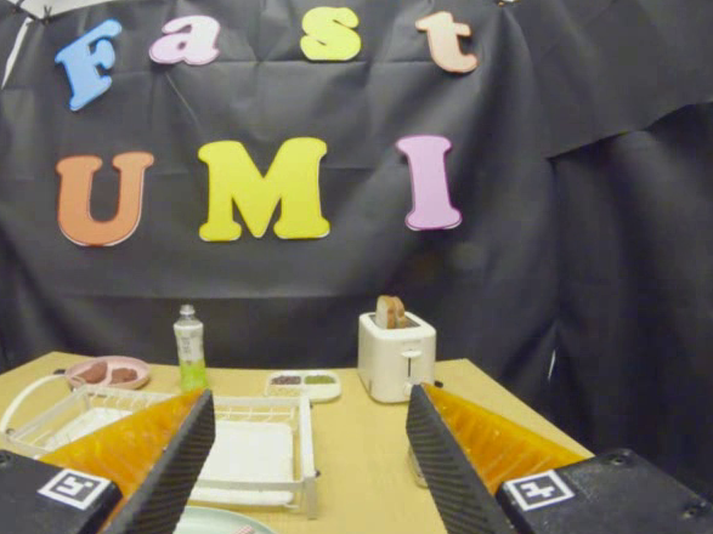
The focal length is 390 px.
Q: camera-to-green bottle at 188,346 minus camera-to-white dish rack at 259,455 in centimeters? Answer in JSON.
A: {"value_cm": 24.1}
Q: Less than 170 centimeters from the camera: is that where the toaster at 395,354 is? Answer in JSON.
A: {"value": true}
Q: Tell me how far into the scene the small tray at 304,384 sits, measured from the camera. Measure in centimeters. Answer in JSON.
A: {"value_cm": 78.8}
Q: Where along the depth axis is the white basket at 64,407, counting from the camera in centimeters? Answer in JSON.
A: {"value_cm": 44.3}
